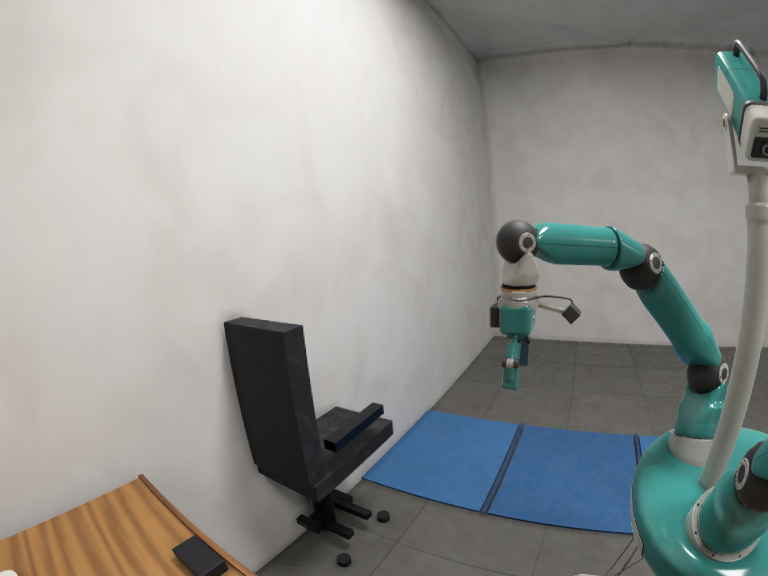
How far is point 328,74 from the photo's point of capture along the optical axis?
1455 mm

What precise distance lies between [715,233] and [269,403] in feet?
13.747

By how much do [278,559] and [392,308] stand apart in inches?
55.96

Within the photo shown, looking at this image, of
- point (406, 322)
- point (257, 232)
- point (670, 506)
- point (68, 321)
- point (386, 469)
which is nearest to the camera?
point (670, 506)

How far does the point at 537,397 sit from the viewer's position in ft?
8.231

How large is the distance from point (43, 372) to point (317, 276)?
1.079 metres

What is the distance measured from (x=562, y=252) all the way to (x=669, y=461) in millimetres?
545

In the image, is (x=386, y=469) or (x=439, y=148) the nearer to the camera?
(x=386, y=469)

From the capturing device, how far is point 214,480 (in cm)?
101.2

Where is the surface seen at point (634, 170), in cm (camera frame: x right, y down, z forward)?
(258.7, -121.4, 297.0)

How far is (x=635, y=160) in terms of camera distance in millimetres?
2942

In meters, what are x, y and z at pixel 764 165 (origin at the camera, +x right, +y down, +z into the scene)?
(3.992, -1.285, 2.099)

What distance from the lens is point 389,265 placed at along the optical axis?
77.73 inches

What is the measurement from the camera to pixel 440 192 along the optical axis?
2586 millimetres

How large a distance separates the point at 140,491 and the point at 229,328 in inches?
22.52

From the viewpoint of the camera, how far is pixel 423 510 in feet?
4.932

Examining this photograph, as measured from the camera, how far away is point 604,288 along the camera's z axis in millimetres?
3363

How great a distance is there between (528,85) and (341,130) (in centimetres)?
296.0

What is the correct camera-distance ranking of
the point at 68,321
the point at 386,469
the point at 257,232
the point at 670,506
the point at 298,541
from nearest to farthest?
1. the point at 670,506
2. the point at 68,321
3. the point at 257,232
4. the point at 298,541
5. the point at 386,469

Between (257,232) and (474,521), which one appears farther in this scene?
(474,521)

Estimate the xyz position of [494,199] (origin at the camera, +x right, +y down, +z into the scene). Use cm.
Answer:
(123.9, -99.2, 383.9)

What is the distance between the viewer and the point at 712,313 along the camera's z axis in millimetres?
2717

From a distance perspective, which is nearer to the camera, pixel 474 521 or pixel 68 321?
pixel 68 321
